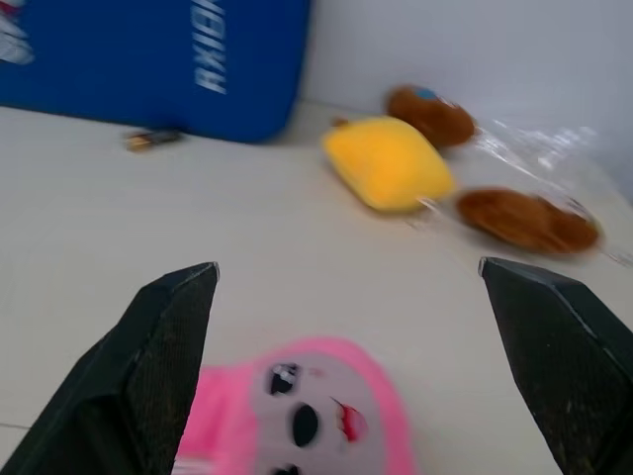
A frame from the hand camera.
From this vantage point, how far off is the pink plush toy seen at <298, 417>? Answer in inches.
Roughly 5.3 inches
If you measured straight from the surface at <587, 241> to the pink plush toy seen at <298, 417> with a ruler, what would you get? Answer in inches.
Roughly 11.2 inches
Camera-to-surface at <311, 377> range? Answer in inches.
Roughly 5.8 inches
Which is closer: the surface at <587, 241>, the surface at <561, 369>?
The surface at <561, 369>
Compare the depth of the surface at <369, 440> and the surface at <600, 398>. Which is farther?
The surface at <369, 440>
